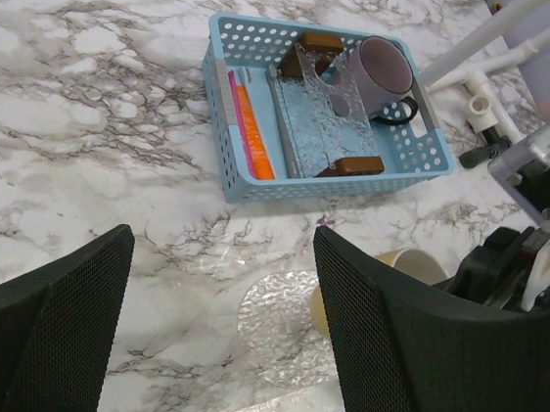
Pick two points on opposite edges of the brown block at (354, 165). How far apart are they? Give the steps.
Real span ~ 6.5 cm
Edge pixels: (328, 167), (383, 164)
Span in the image = sqrt((383 - 328)**2 + (167 - 164)**2) = 55 px
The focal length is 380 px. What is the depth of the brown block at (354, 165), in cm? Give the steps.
Distance = focal length * real span / span in the image = 380 * 6.5 / 55 = 44.9 cm
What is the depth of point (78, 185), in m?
0.39
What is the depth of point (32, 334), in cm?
7.9
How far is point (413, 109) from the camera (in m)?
0.51
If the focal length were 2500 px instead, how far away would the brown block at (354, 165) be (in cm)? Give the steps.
Distance = focal length * real span / span in the image = 2500 * 6.5 / 55 = 295.5 cm
